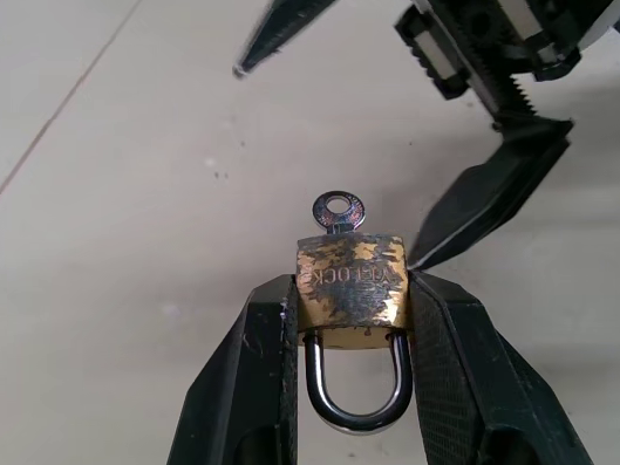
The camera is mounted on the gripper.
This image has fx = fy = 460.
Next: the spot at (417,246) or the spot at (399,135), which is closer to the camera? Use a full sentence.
Of the spot at (417,246) and the spot at (399,135), the one in front from the camera's view is the spot at (417,246).
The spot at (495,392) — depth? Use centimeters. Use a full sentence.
The distance from the camera to the spot at (495,392) is 6.1 centimeters.
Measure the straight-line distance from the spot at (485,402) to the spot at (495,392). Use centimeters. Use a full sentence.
Between the spot at (485,402) and the spot at (495,392), the distance is 0.2 centimeters.
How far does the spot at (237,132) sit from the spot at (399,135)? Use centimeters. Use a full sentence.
distance from the spot at (399,135) to the spot at (237,132) is roughly 8.4 centimeters
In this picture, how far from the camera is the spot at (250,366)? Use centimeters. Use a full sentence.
From the lens, the spot at (250,366) is about 6.6 centimeters away.
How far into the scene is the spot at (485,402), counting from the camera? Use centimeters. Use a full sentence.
The camera sees the spot at (485,402) at a depth of 6.0 centimeters.
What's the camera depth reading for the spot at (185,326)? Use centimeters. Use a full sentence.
The spot at (185,326) is at a depth of 16.1 centimeters.
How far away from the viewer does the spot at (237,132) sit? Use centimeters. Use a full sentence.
The range from the camera to the spot at (237,132) is 24.4 centimeters.
